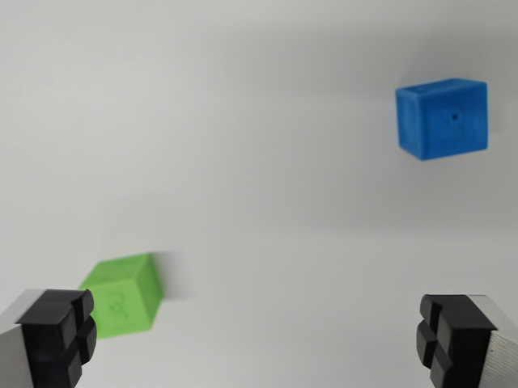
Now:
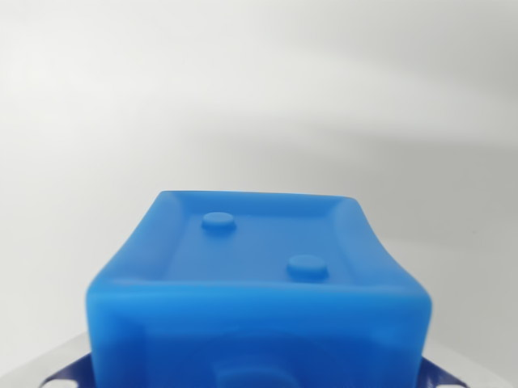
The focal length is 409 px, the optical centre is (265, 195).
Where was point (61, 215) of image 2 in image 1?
[312, 155]
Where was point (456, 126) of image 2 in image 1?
out of view
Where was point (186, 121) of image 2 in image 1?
[382, 82]
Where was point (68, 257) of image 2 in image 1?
[317, 180]
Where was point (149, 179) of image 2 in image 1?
[362, 122]
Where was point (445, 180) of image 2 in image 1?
out of view
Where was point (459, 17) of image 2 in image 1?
out of view
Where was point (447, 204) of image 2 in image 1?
out of view
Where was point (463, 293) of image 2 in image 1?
out of view
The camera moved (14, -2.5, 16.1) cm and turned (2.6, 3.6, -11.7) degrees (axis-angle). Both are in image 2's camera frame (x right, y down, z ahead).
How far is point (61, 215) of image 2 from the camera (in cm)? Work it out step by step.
Match in image 1: (312, 155)
Lens distortion: small
Corrected for the turn = (312, 155) rotated by (-2.6, -3.6, 11.7) degrees = (291, 181)
Disparity in x = 291 - 61 = 230 px
Pixels from centre = 291 - 265 = 26 px
Depth = (focal length × move right - pixels from centre × move ahead) / disparity = (409 × 14 - 26 × 16.1) / 230 = (5726 - 418.6) / 230 = 5307.4 / 230 = 23.1 cm
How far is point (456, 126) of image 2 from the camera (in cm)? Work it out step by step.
Match in image 1: out of view, so can't triangulate
Depth ≈ 21.8 cm
